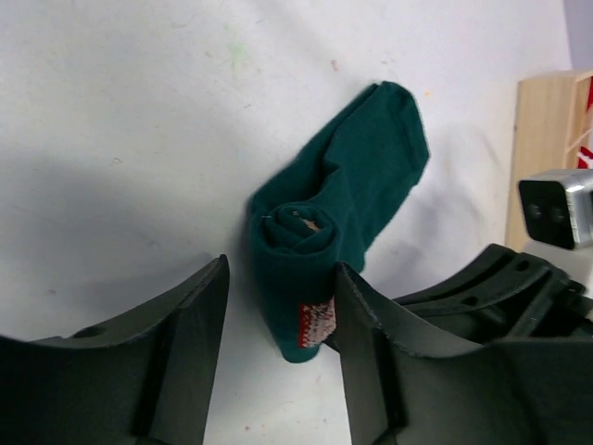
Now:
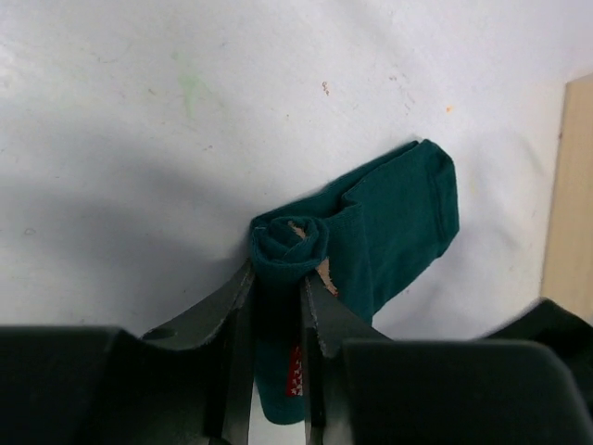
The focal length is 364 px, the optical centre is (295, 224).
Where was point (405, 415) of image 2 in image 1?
on the gripper
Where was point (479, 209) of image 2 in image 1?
[451, 186]
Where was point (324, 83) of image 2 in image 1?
[333, 62]
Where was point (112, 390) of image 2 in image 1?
on the gripper
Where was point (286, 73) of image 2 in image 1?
[306, 50]
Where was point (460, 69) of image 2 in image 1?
[436, 61]
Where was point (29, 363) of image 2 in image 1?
on the gripper
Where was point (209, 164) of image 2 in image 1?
[248, 120]
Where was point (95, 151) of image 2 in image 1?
[166, 99]
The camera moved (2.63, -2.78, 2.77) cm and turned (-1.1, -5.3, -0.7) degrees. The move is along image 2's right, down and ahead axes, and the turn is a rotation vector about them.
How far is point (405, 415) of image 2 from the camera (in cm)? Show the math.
In image 1: it moves with the camera, so can't triangulate
Depth by eye ≈ 3.0 cm
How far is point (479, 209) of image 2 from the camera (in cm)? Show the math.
In image 1: (451, 186)
Lens distortion: small
With the camera's turn undone = (451, 186) rotated by (1.1, 5.3, 0.7) degrees = (494, 179)
Parallax in y = 179 - 209 = -30 px
Pixels from centre = 179 - 224 = -45 px
Depth = (focal length · move down - pixels from centre · move ahead) / parallax = (364 · (-2.78) - (-45) · 2.77) / (-30) = (-1011.92 - (-124.65)) / (-30) = -887.27 / (-30) = 29.6 cm
